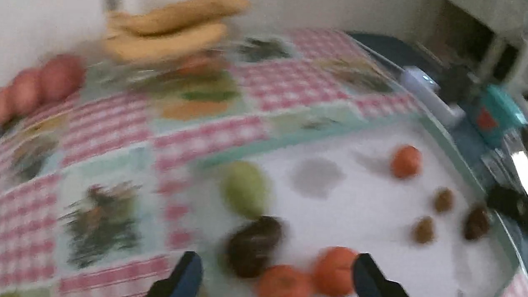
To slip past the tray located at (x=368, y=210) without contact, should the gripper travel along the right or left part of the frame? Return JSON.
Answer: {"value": "left"}
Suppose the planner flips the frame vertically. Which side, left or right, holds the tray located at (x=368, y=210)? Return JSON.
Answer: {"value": "right"}
